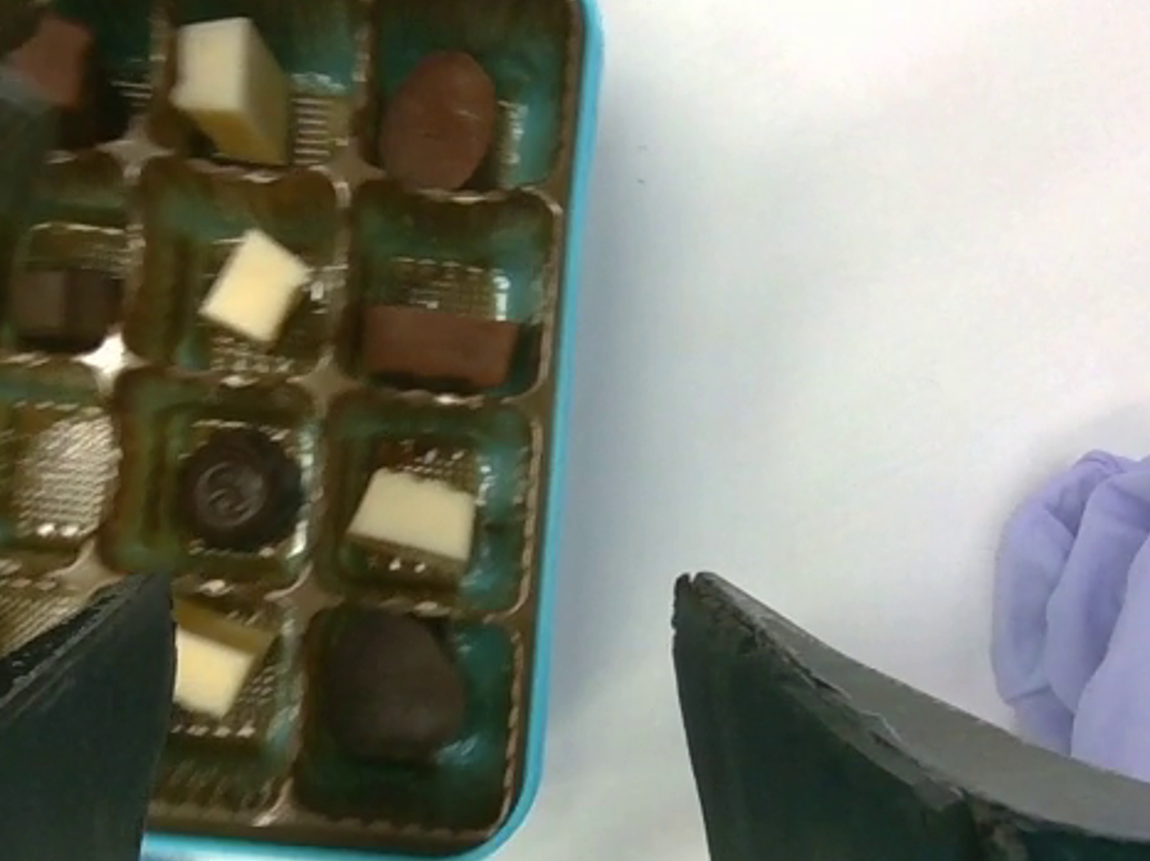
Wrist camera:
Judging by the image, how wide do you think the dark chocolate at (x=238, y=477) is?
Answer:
~2.6 cm
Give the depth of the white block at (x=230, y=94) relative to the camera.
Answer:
~22.5 cm
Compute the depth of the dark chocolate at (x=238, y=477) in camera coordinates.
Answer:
~22.9 cm
